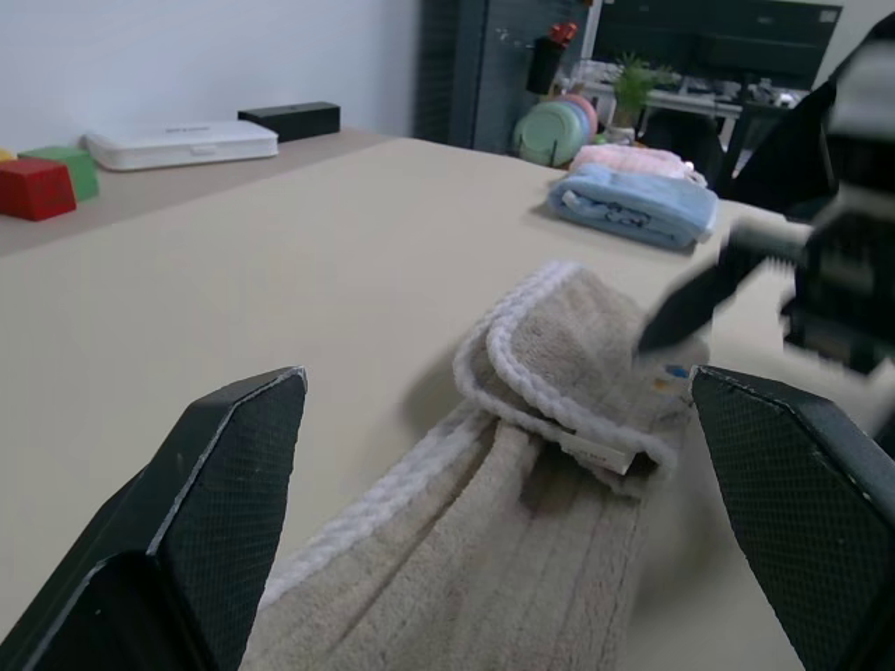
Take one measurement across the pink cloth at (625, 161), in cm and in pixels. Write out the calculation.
Actual size ≈ 14.3 cm
Opposite edges: (576, 156), (692, 168)
Apparent size = sqrt((692 - 576)^2 + (168 - 156)^2) = 117 px
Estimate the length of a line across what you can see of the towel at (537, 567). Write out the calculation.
Actual size ≈ 10.3 cm
Opposite edges: (404, 457), (623, 638)
Apparent size = sqrt((623 - 404)^2 + (638 - 457)^2) = 284 px
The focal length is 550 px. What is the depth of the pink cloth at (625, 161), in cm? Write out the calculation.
Depth = focal length * actual size / apparent size = 550 * 14.3 / 117 = 67.2 cm
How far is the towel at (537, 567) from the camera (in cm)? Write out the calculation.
Depth = focal length * actual size / apparent size = 550 * 10.3 / 284 = 19.9 cm
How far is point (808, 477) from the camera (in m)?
0.068
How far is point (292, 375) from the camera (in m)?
0.097
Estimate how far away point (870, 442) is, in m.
0.067
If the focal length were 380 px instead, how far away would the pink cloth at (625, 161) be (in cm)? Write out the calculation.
Depth = focal length * actual size / apparent size = 380 * 14.3 / 117 = 46.4 cm
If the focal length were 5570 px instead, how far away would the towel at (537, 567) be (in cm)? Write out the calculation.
Depth = focal length * actual size / apparent size = 5570 * 10.3 / 284 = 202.0 cm
